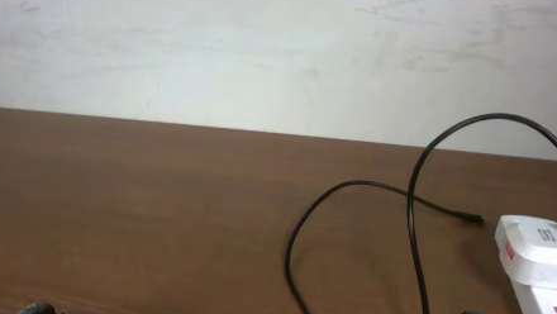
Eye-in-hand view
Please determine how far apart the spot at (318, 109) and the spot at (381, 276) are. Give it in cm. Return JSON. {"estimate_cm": 31.1}
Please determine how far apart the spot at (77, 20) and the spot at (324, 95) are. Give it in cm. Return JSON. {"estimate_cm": 39.7}
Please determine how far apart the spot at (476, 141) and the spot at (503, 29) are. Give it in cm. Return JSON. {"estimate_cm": 15.0}
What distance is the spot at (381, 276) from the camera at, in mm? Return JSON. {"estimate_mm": 361}
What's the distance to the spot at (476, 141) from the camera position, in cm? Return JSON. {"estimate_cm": 59.2}
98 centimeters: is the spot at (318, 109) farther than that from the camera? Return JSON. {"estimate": false}
